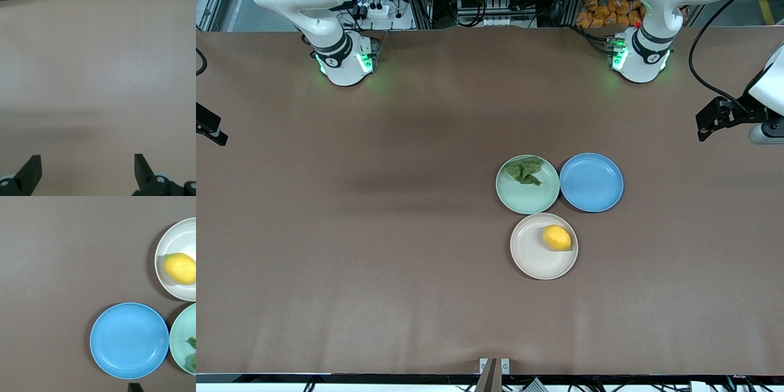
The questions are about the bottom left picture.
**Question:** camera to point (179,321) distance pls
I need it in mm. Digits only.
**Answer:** 616

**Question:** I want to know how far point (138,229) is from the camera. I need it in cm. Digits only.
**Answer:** 60.3

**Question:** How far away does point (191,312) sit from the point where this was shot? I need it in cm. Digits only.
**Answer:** 61.9

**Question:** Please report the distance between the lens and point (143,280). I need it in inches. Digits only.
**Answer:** 24.2

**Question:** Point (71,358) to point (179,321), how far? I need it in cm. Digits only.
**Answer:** 29.1

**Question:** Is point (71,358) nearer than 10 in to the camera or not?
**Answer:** no

